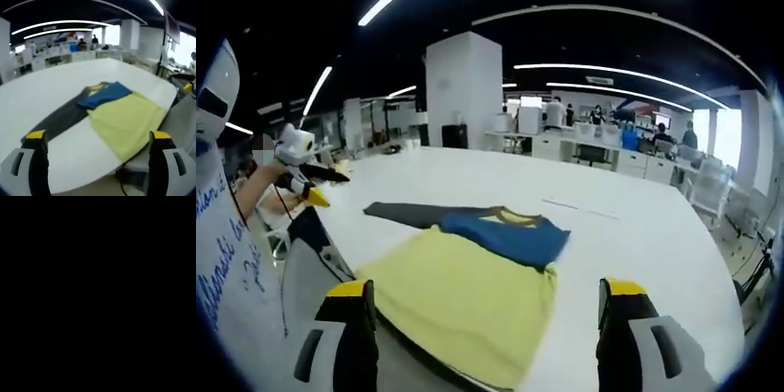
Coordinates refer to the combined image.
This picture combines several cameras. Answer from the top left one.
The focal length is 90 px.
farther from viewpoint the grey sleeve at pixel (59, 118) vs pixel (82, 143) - The grey sleeve at pixel (59, 118).
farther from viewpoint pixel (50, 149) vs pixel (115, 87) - Pixel (115, 87).
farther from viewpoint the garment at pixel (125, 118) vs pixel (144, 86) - Pixel (144, 86).
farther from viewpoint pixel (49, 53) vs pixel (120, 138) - Pixel (49, 53).
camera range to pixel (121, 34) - 382.7 centimeters.
